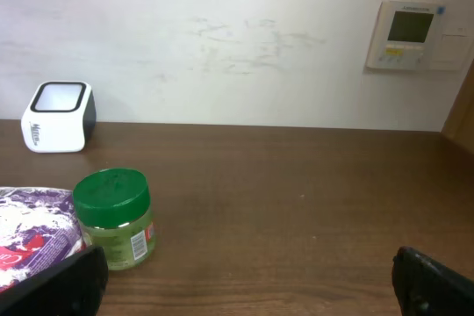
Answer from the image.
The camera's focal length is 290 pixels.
To set a cup at the far left of the pair in the image, next to which object should it go, the purple-and-white packet near (24, 227) or the green-capped jar near (111, 193)? Return JSON.
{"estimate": "the purple-and-white packet"}
Viewed in portrait after a clockwise quarter-turn, does the green-capped jar near (111, 193) lie toward the bottom or top? Return JSON.
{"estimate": "top"}
To move the purple-and-white packet near (24, 227) to the centre of the picture, should it be slid right or left? Return JSON.
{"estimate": "right"}
